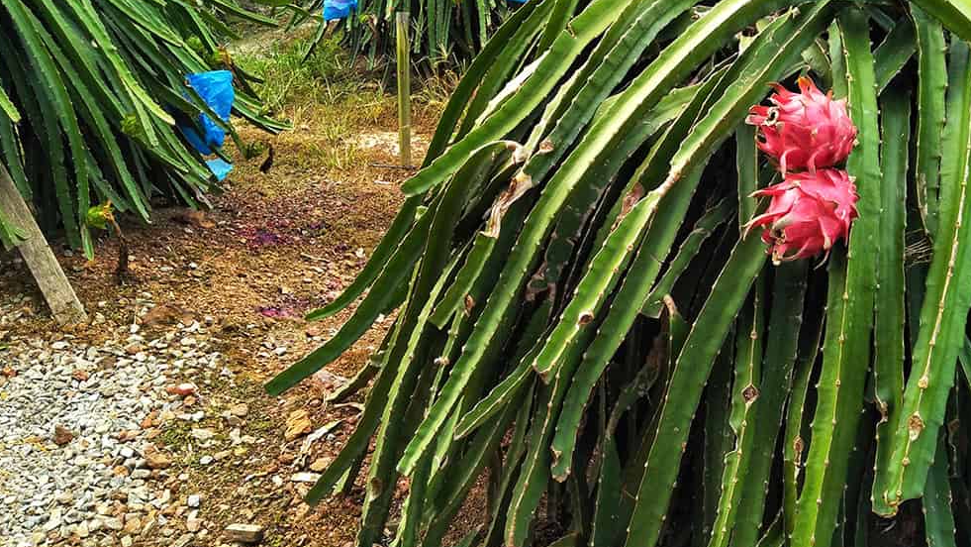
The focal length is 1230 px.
What's the range from the camera to the ripe dragon fruit on stem at <807, 214>?
152 centimetres or so.
Would a 20 centimetres slot accommodate the ripe dragon fruit on stem at <807, 214> widthwise? Answer yes or no.
yes
